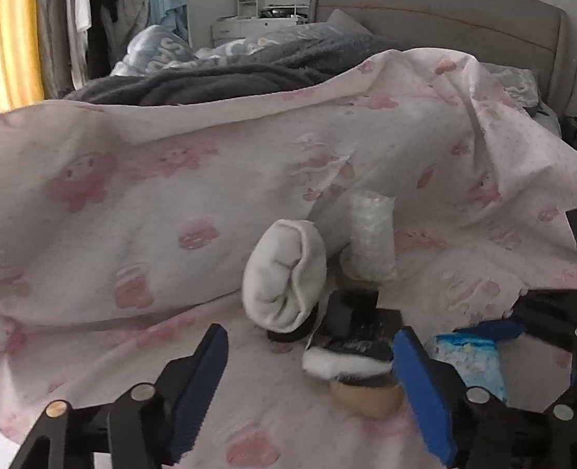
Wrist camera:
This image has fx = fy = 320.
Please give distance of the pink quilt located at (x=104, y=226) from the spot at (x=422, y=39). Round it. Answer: ~181 centimetres
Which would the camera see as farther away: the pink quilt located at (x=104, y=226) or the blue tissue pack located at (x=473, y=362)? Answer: the pink quilt
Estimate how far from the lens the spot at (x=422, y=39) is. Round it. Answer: ~140 centimetres
